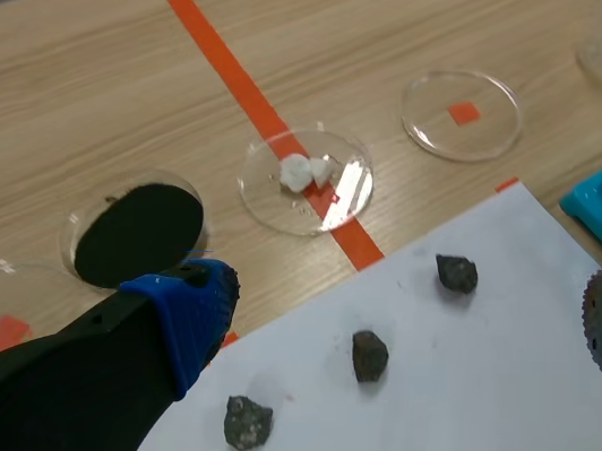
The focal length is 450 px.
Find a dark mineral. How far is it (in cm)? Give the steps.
Location: (248, 422)
Endpoints: (243, 450), (252, 401)
Size in the image = √((252 − 243)² + (450 − 401)²) = 50 px
Actual size ≈ 2.5 cm
Depth = focal length × actual size / size in the image = 450 × 2.5 / 50 = 22.5 cm
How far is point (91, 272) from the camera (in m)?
0.270
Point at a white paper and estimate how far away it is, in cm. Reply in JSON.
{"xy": [492, 433], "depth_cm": 23.7}
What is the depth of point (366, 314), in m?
0.265
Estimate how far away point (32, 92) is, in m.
0.337
